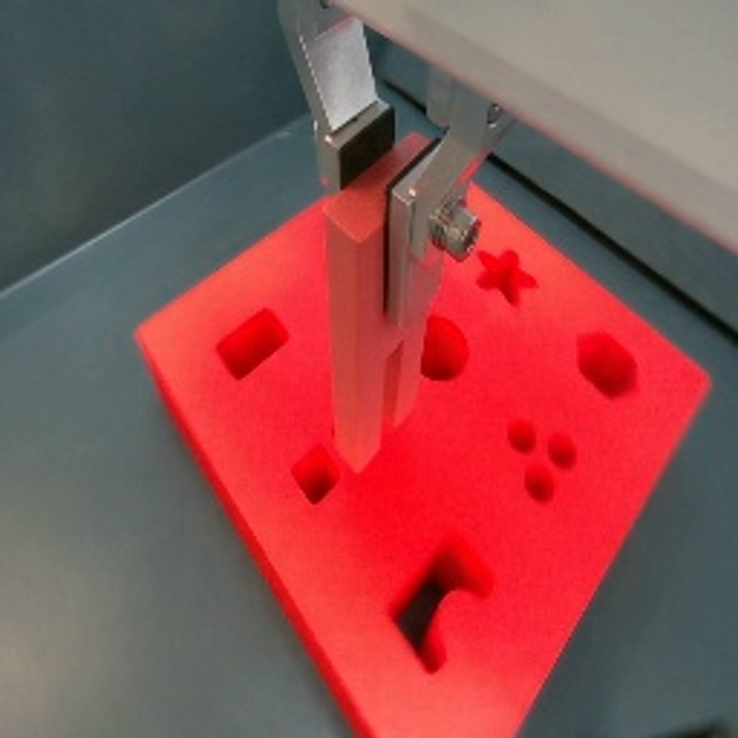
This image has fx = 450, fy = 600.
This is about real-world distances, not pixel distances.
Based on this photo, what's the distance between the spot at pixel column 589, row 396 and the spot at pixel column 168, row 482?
0.235 metres

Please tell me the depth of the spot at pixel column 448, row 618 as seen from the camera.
0.182 metres

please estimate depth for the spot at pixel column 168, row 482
0.256 metres

